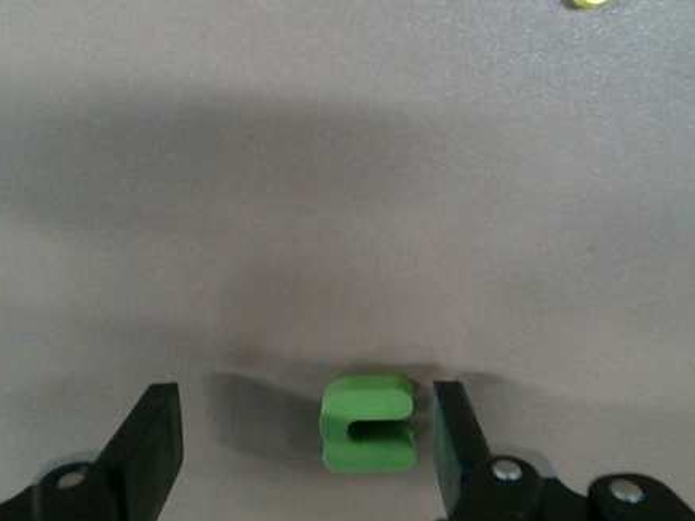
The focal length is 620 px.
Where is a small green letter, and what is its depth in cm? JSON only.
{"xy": [366, 409], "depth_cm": 15.3}
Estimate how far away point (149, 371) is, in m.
0.16
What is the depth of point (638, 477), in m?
0.11
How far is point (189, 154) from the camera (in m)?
0.15
